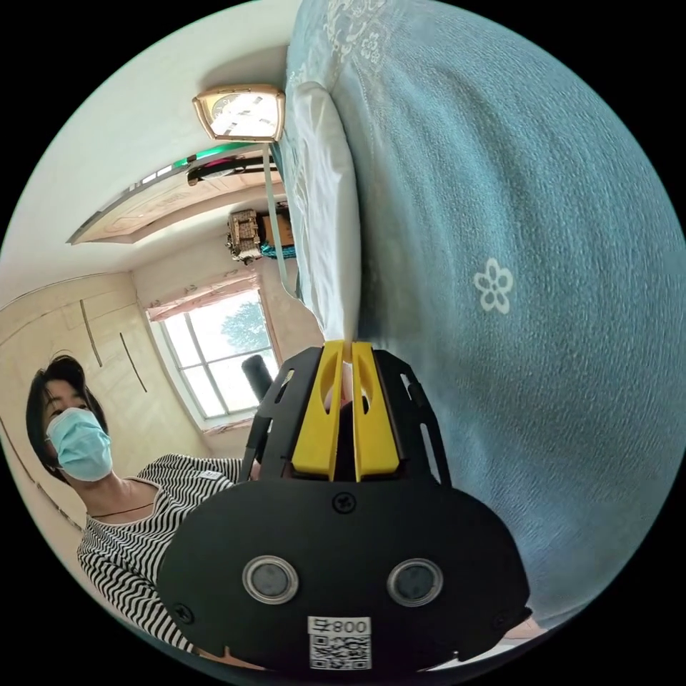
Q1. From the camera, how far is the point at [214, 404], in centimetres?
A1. Approximately 393.9 centimetres

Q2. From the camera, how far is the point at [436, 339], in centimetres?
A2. Approximately 10.6 centimetres

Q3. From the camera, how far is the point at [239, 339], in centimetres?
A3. Approximately 359.3 centimetres

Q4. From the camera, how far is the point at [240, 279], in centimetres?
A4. Approximately 290.3 centimetres

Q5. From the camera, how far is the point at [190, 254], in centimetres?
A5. Approximately 248.1 centimetres

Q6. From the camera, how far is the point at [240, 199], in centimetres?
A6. Approximately 160.9 centimetres

